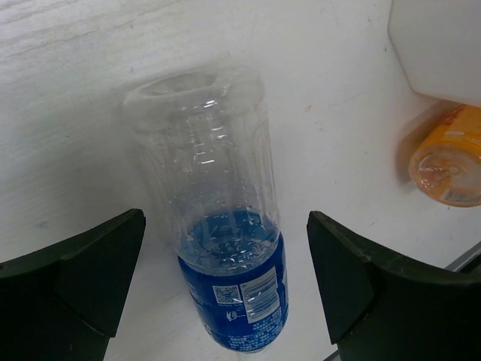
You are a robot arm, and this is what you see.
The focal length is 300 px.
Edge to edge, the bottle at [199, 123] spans 85 mm.
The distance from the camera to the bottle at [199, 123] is 174 mm.
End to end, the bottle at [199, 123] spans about 166 mm.
